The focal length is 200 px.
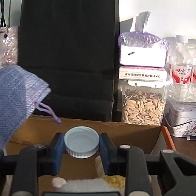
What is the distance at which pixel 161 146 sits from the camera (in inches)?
11.62

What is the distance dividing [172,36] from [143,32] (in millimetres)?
151

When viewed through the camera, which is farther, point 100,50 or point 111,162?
point 100,50

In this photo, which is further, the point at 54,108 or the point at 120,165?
the point at 54,108

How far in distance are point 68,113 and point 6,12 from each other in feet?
1.133

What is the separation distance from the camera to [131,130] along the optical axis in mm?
329

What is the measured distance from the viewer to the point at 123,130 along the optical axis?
1.084 feet

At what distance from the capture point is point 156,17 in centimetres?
49.0

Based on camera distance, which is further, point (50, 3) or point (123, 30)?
point (123, 30)

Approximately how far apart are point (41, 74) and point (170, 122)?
340mm

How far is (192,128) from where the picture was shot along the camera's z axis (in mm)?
417

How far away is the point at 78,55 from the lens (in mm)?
454

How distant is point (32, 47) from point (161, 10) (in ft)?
1.170

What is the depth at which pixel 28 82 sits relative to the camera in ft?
0.619

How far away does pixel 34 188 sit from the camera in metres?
0.060

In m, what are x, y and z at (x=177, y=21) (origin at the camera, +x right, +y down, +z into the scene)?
(0.218, -0.204, 0.480)

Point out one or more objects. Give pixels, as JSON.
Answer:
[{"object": "white jar lid", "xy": [81, 141]}]

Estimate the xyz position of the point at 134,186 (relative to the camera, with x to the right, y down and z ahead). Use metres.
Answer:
(0.013, 0.031, 0.064)
